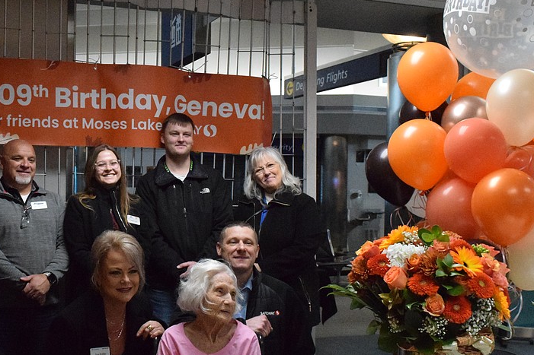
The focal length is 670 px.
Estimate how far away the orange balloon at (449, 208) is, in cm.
255.9
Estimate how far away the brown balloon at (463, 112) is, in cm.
266.0
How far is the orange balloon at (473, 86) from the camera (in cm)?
285.0
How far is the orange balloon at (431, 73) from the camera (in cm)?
268.2
